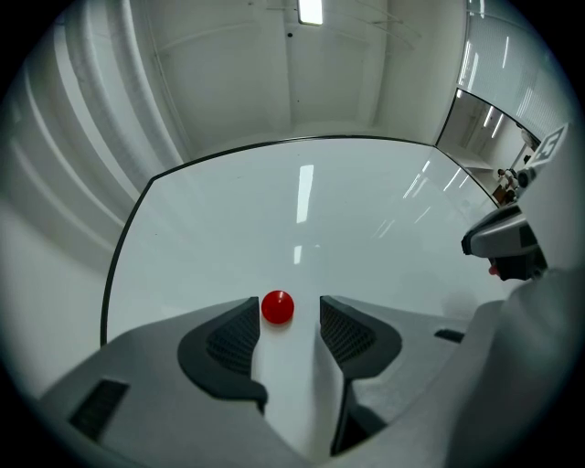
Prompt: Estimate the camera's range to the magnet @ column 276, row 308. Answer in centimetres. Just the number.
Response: 11.1

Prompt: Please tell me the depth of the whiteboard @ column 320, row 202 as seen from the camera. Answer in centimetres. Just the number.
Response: 20.4

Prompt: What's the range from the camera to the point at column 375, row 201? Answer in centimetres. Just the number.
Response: 20.6

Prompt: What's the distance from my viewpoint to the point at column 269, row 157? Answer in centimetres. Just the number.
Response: 29.0

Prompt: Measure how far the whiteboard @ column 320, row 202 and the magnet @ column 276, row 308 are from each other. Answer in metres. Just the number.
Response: 0.156

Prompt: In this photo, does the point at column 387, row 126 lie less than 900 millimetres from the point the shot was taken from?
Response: no

